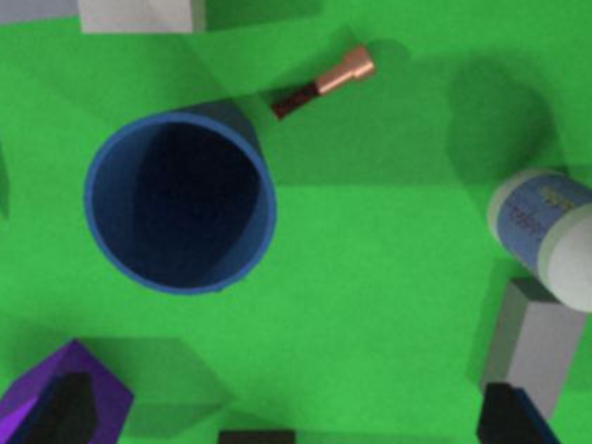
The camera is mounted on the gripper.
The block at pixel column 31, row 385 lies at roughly 30.3 cm from the camera.
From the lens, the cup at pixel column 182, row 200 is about 26.4 cm away.
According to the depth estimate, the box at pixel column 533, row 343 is 31.1 cm from the camera.
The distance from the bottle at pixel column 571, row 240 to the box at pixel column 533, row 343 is 10.2 cm.
